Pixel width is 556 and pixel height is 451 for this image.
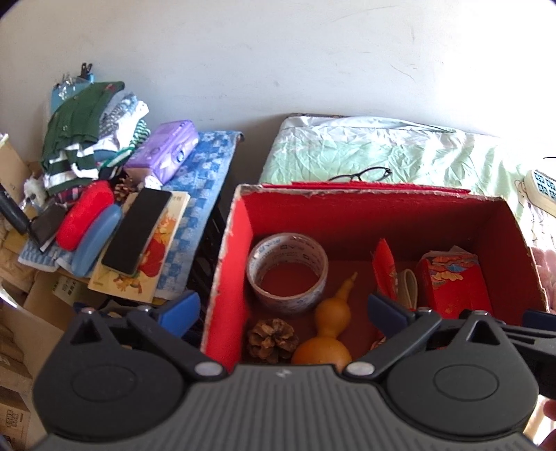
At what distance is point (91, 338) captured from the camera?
0.07 metres

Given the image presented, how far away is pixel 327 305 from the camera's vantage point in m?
0.26

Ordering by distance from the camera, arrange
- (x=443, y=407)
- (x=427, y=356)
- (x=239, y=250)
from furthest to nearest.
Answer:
(x=239, y=250) > (x=427, y=356) > (x=443, y=407)

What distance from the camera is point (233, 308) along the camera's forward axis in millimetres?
218

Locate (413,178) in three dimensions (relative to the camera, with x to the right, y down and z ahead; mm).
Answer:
(223, -94, 416)

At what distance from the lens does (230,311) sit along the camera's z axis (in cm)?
20.9

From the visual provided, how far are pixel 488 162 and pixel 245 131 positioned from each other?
0.61 metres

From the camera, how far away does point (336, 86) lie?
0.51 meters

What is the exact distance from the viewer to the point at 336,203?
243 mm

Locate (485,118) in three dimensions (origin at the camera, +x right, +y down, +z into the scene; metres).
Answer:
(0.501, -0.284, 0.465)

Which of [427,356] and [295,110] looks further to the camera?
[295,110]

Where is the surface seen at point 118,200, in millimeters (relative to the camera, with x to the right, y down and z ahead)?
(-345, -64, 447)

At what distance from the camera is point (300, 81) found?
51.9 centimetres

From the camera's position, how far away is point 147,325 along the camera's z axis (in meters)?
0.08

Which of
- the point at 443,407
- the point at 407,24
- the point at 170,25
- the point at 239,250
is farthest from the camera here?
the point at 170,25

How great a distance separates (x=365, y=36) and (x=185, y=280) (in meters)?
0.57

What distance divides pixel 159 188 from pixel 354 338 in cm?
42.6

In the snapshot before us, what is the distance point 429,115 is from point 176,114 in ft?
2.18

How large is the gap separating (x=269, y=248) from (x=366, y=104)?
444mm

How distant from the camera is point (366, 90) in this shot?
1.662 feet

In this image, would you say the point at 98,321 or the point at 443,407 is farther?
the point at 98,321

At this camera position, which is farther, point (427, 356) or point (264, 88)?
point (264, 88)

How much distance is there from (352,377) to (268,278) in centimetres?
26.6
